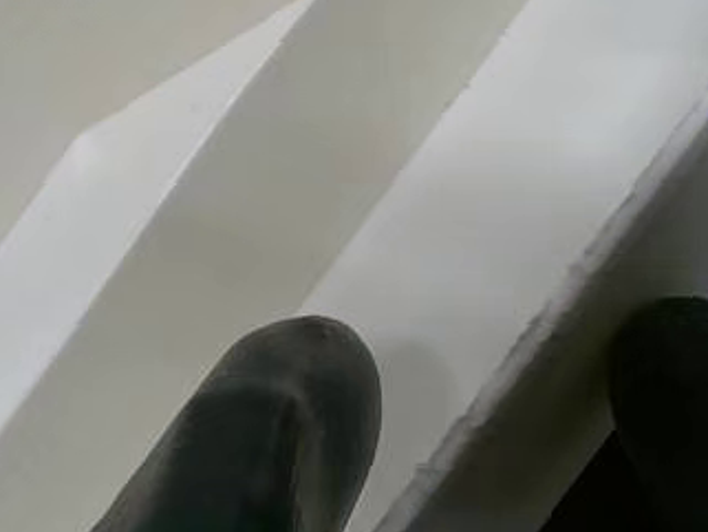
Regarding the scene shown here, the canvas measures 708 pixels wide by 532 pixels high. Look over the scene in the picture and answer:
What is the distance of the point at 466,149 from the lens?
14.4cm

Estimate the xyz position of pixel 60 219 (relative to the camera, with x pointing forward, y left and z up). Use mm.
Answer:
(180, 57, 9)

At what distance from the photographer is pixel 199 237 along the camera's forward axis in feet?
0.425

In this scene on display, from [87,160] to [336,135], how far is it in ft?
0.218

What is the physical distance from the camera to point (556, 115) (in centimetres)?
13.8

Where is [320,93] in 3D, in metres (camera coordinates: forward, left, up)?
(0.132, 0.005, 0.025)

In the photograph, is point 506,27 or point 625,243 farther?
point 506,27

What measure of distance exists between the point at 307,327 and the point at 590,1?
3.28 inches

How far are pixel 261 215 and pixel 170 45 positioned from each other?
56 mm

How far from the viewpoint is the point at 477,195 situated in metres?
0.139

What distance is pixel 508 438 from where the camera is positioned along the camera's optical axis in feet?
0.291

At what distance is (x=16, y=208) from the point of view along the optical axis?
0.599 ft

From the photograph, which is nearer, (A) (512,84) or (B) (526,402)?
(B) (526,402)

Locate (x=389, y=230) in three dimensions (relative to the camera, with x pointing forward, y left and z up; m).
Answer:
(0.144, -0.006, 0.006)

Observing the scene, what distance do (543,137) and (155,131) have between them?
0.256 feet

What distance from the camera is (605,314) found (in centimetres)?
9.0

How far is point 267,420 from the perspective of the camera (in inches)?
2.76

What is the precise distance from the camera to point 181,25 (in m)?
0.171

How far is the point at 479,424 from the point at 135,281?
0.059 meters

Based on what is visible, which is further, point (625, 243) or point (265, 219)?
point (265, 219)

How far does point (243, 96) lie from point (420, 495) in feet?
0.210
